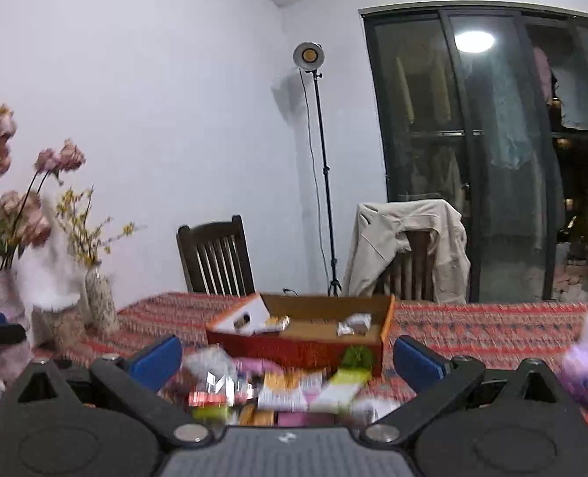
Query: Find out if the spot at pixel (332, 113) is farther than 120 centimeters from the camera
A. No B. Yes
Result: B. Yes
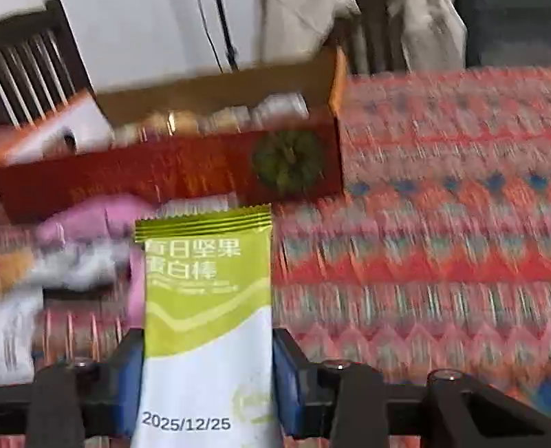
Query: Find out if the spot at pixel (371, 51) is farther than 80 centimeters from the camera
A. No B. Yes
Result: B. Yes
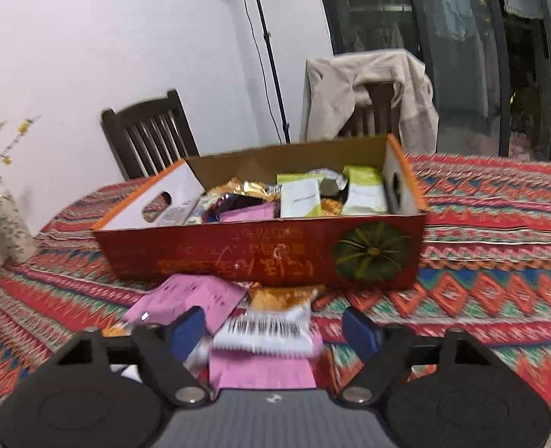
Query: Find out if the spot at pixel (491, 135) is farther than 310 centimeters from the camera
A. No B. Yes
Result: A. No
